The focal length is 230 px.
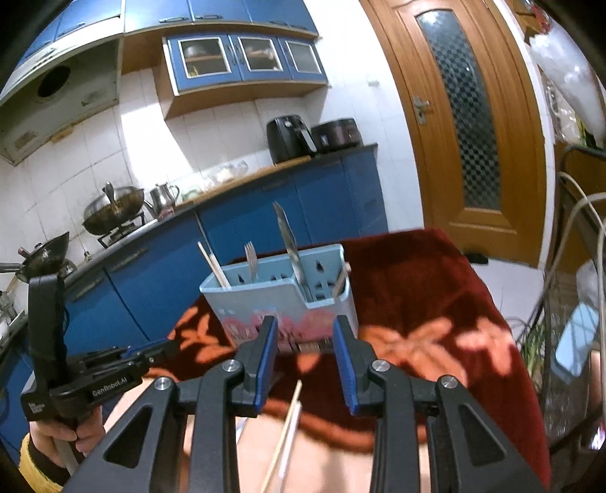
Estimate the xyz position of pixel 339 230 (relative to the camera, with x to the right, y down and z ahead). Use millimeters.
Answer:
(204, -182, 1283)

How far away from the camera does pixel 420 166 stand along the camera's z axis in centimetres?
124.6

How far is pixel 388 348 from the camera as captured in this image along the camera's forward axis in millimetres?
255

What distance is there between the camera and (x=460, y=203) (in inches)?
46.26

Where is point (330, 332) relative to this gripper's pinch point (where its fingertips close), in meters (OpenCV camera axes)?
(0.031, 0.046, 0.141)

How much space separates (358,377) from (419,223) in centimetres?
163.6

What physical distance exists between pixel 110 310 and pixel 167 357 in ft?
2.09

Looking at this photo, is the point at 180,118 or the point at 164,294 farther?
the point at 180,118

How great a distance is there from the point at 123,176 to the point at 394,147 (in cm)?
161.9

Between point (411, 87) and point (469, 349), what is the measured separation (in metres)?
1.46

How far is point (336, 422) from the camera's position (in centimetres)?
19.0

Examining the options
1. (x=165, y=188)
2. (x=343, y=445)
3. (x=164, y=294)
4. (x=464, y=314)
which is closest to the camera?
(x=343, y=445)

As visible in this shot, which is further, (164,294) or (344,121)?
(344,121)

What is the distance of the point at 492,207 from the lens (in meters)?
1.03

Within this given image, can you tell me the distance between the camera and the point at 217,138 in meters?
1.19

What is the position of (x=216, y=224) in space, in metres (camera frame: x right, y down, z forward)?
(-0.320, -0.142, 0.803)

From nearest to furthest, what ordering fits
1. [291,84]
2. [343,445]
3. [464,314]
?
1. [343,445]
2. [464,314]
3. [291,84]

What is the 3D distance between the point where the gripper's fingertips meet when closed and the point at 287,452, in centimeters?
15.3

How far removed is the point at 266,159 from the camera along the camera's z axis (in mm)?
1443

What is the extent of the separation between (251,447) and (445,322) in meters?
0.29

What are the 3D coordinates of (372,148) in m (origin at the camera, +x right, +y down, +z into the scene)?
(0.471, -0.785, 1.399)

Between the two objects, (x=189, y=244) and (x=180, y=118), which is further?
(x=180, y=118)

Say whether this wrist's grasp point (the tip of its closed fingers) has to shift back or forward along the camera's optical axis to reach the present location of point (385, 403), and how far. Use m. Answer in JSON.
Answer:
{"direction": "back", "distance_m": 0.069}

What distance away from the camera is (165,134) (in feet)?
3.20

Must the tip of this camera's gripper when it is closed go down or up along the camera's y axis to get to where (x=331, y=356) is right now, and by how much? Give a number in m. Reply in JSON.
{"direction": "down", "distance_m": 0.080}

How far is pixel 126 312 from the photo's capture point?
608 millimetres

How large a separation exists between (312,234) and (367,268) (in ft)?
2.42
